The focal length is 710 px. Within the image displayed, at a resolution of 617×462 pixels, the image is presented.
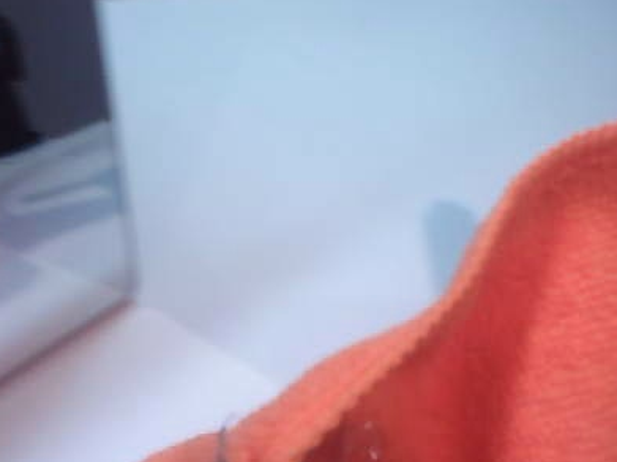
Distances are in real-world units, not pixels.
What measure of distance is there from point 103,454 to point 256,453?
0.548 feet

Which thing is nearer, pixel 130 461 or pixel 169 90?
pixel 130 461

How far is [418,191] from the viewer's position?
1.318 feet

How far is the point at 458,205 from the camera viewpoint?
403 mm

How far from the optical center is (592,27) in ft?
2.256

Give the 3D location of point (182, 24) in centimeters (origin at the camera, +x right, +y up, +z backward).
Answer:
(-8.0, 13.1, -45.0)

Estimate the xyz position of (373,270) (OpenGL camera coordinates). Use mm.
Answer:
(31, -19, -344)

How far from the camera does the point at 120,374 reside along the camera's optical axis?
26.5 cm

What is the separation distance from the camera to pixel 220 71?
42.5 centimetres

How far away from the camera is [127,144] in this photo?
35.5 cm

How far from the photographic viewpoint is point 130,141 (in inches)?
14.01

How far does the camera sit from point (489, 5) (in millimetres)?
641

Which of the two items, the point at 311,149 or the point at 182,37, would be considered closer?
the point at 311,149

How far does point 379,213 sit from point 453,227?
43 mm

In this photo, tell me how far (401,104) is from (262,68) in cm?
9.4

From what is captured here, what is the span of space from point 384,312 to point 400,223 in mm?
66

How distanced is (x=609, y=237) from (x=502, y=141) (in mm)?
356

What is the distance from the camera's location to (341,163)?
0.397 m

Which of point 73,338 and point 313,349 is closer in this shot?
point 73,338

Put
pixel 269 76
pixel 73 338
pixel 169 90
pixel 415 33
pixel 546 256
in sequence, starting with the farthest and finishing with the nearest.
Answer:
pixel 415 33
pixel 269 76
pixel 169 90
pixel 73 338
pixel 546 256

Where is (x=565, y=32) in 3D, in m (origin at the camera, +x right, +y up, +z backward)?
(0.239, 0.185, -0.652)

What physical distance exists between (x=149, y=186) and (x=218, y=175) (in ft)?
0.120

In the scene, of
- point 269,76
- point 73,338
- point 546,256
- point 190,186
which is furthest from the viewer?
point 269,76
